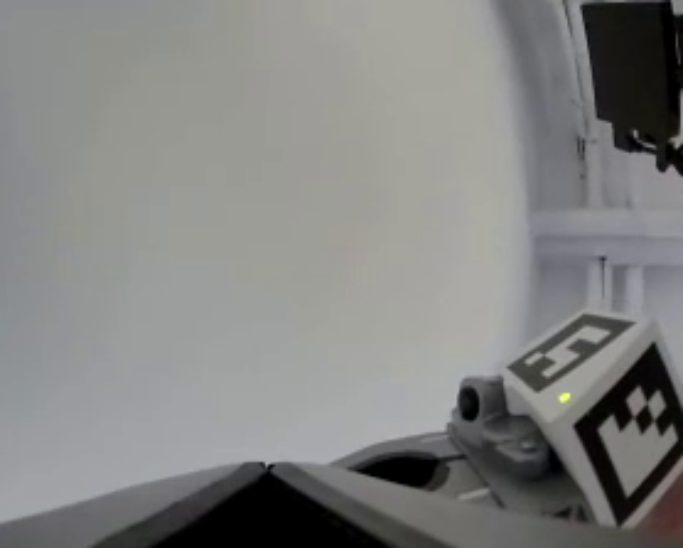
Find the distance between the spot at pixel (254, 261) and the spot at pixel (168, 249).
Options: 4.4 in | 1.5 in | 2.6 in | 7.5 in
4.4 in

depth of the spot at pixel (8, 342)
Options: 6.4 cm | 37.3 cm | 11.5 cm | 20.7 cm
20.7 cm

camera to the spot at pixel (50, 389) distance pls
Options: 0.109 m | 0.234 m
0.234 m

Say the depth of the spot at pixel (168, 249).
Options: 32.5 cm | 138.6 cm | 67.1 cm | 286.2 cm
32.5 cm

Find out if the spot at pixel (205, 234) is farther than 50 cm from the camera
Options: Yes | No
No

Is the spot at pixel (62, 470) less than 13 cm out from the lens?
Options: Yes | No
No

